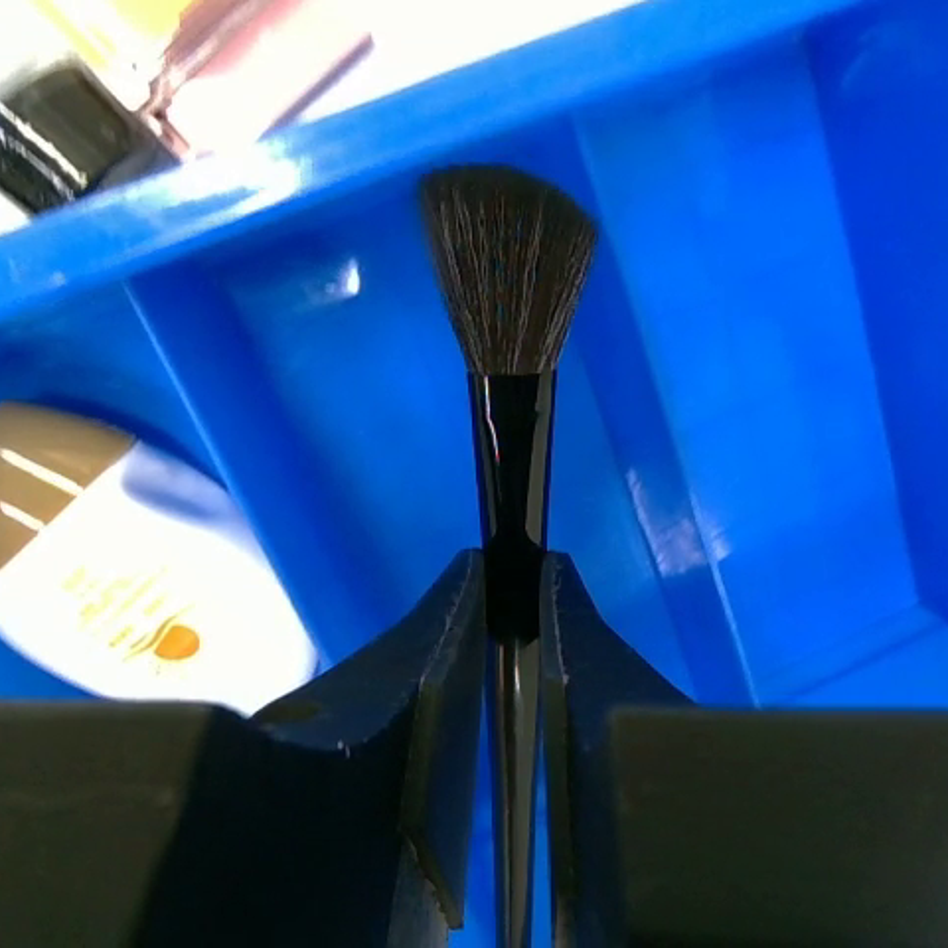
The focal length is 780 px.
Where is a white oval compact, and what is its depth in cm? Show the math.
Pixel: (111, 573)
Endpoints: (40, 665), (198, 473)
Span in the image = sqrt((198 - 40)^2 + (665 - 473)^2) = 249 px
Actual span ≈ 5.6 cm
Distance from the camera = focal length * actual span / span in the image = 780 * 5.6 / 249 = 17.5 cm
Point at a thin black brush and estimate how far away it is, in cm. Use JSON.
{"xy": [512, 386], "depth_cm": 12.5}
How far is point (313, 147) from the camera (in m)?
0.108
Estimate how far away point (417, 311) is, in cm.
19.6
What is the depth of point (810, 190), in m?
0.209
